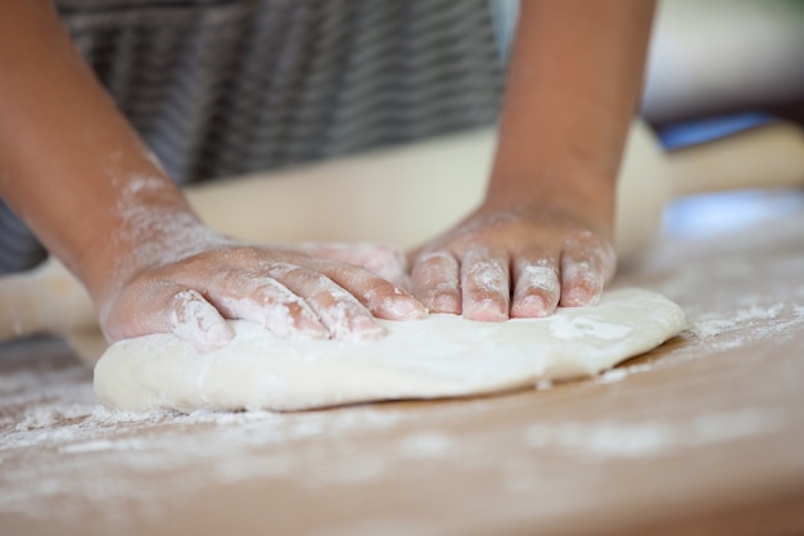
How far from the camera would you say the dough at pixel [383, 361] is? In mm, please. Leave out the unit.

660

What's the camera's distance to the point at [157, 223]? In mm, please. Leave out the unit.

791

What's the depth to the point at [551, 13]? In mm, please. Leave out the unit.

907

Distance from the dough at pixel [383, 361] to the point at [37, 153]? In mm, please. Leave out the unit.

264

what is distance of the point at [37, 153] to the camera
In mm, please. Leave out the unit.

810

the depth at the point at [573, 244]? In mm, please. Leave out the unit.

791

If I drew a straight line from the point at [573, 244] to the point at [551, 13], how long would it be? In mm, please. Leave out the unit.

184

